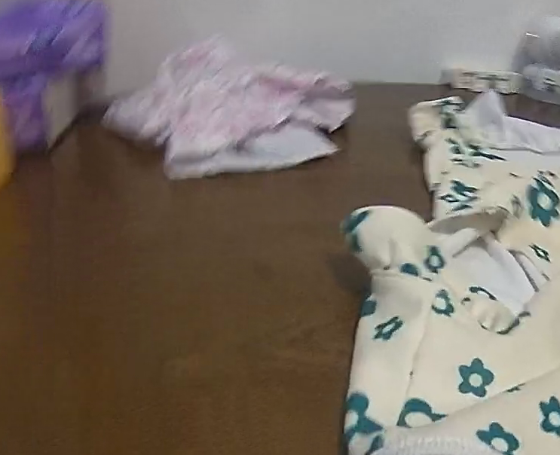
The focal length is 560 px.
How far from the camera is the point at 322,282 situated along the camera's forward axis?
0.309 m

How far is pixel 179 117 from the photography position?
1.628ft

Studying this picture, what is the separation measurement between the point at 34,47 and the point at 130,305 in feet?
1.179

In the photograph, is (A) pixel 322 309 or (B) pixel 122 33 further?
(B) pixel 122 33

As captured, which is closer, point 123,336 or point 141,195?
point 123,336

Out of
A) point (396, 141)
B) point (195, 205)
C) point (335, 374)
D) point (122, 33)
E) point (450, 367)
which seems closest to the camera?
point (450, 367)

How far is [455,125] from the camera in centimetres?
51.6

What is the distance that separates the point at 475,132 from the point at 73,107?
1.464ft

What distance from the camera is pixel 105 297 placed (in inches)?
12.01

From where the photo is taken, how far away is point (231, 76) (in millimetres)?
538

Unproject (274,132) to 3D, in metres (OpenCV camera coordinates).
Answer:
(-0.007, -0.086, 0.503)

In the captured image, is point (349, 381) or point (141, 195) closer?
point (349, 381)

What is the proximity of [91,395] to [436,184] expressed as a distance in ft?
0.957

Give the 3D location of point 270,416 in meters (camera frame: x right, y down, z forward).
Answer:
(-0.005, 0.076, 0.219)

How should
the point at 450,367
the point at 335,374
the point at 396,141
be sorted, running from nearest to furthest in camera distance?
the point at 450,367, the point at 335,374, the point at 396,141

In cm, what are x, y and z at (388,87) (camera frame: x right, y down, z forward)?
(14.5, -20.1, 77.3)

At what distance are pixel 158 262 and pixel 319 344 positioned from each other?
4.91 inches

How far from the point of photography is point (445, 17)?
0.768 m

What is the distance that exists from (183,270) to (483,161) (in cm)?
26.2

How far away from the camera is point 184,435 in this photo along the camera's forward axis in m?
0.212

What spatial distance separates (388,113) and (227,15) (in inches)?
11.21

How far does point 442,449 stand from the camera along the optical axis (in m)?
0.156

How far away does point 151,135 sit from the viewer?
0.517 meters
